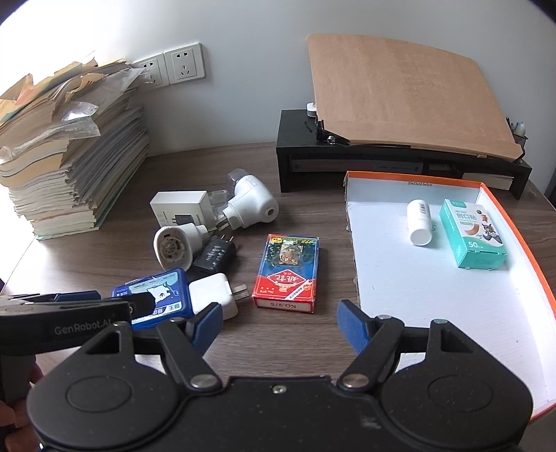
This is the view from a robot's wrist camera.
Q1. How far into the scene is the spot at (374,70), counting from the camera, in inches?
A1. 13.5 in

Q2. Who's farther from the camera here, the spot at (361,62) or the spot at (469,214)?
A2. The spot at (361,62)

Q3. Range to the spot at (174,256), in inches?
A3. 10.7 in

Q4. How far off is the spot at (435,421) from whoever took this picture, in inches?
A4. 1.5 in

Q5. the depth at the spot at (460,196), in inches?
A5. 12.6 in

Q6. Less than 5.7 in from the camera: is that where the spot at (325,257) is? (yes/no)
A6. No

